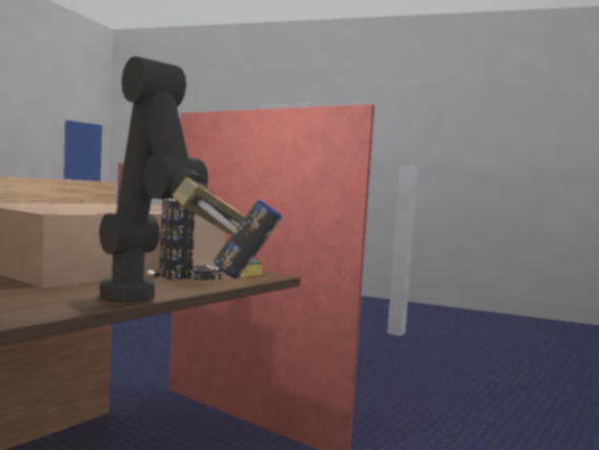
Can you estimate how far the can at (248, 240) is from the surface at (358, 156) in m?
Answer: 1.06 m
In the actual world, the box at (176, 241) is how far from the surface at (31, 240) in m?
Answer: 0.35 m
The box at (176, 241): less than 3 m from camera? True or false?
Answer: True
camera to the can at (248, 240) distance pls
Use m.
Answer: 0.89 m
